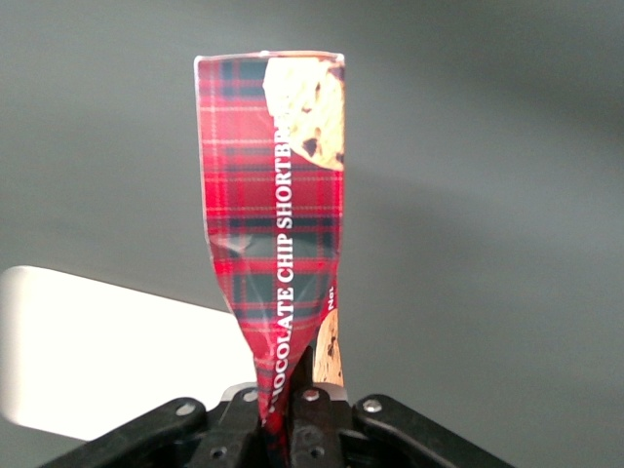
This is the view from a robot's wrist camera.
Comparing how far the point at 435,224 and the point at 282,338 are from the camera, the farther is the point at 435,224.
Depth comparison of the point at 339,189 and the point at 427,273: the farther is the point at 427,273.
The camera is separated from the point at 127,134 by 440 mm.
The point at 595,106 is at a depth of 419 mm.
The point at 156,137 and the point at 427,273 are 366 mm apart.
